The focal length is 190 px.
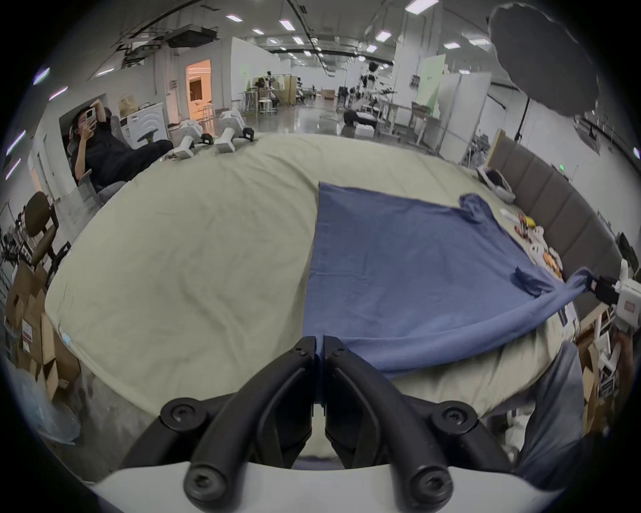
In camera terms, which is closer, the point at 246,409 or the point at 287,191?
the point at 246,409

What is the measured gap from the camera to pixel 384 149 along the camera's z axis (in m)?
0.812

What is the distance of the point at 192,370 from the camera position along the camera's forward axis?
0.550 feet

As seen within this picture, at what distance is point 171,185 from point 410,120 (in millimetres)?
4908

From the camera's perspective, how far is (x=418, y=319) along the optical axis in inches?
9.50

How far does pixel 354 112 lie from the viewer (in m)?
3.126

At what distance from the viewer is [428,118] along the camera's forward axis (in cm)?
285.0

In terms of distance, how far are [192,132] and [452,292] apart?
109.0cm

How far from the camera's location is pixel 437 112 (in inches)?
95.41

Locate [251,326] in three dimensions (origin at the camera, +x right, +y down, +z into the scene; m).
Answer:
(-0.087, 0.087, 0.219)

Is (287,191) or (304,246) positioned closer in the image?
(304,246)

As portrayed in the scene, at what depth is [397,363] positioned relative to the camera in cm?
18.1

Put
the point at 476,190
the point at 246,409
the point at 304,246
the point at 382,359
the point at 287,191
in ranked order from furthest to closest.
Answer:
the point at 476,190 → the point at 287,191 → the point at 304,246 → the point at 382,359 → the point at 246,409

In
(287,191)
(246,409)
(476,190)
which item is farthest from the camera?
(476,190)

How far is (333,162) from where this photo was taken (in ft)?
1.928

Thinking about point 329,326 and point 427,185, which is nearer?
point 329,326

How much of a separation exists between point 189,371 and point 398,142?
4.115 metres

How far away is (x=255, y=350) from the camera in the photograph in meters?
0.199

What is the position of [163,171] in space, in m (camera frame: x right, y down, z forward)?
(-0.638, -0.349, 0.543)

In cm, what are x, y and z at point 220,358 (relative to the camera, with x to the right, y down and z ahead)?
(-11.9, 12.0, 18.6)

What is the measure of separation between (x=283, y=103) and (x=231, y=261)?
725.1 centimetres

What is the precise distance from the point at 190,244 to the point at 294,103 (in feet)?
23.225

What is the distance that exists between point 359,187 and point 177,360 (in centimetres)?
52.4
